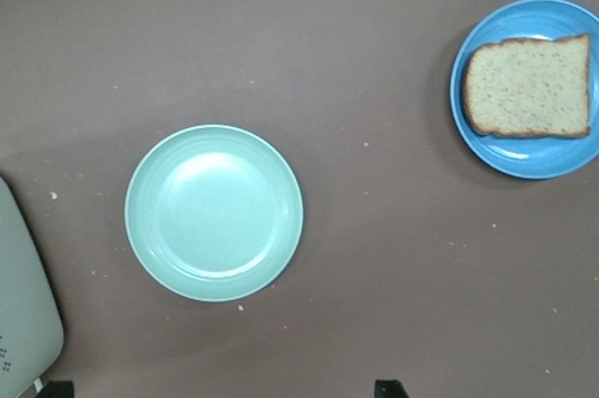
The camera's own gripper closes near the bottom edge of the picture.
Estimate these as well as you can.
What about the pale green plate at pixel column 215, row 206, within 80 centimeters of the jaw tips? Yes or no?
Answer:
Yes.
